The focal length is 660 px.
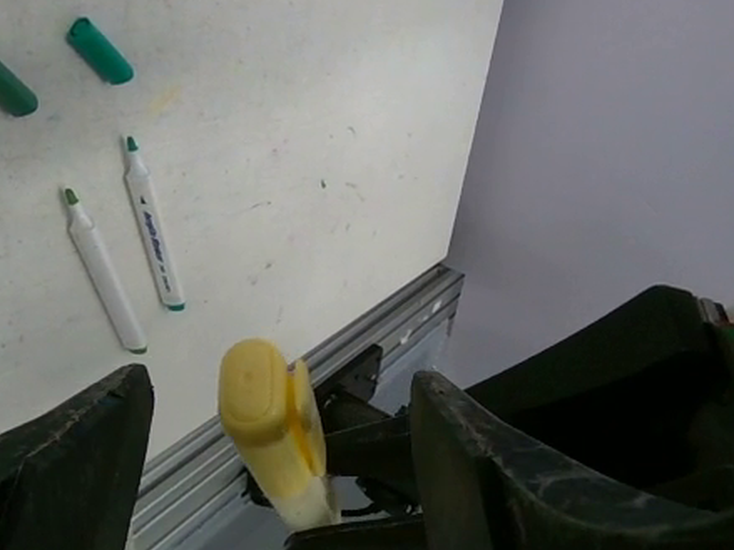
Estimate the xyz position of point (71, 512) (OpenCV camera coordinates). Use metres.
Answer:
(-0.045, 0.036, 0.093)

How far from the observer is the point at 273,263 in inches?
18.22

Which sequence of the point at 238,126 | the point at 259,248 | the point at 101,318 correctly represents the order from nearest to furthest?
the point at 101,318 < the point at 238,126 < the point at 259,248

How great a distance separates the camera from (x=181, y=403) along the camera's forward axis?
1.402ft

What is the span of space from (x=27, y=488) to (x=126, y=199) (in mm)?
266

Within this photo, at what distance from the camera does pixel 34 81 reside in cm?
26.0

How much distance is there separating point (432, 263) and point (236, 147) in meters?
0.383

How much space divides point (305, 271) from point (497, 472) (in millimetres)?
425

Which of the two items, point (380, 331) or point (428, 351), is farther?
point (428, 351)

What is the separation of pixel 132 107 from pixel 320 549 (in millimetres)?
225

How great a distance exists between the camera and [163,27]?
0.308 m

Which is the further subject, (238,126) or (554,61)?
(554,61)

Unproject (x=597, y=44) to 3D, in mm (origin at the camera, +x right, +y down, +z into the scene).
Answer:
(217, -217, 653)

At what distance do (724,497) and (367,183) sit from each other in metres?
0.423

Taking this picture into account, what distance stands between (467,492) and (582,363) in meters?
0.095

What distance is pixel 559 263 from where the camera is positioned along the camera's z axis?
29.83 inches

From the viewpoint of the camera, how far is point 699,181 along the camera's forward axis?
654 mm

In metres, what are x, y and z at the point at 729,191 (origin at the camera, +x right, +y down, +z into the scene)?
(0.335, -0.077, 0.645)

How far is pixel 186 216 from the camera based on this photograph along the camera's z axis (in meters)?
0.368

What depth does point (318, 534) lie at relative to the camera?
0.184 metres

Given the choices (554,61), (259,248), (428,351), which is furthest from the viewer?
(428,351)

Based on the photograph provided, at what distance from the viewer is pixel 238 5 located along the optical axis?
34.6 cm
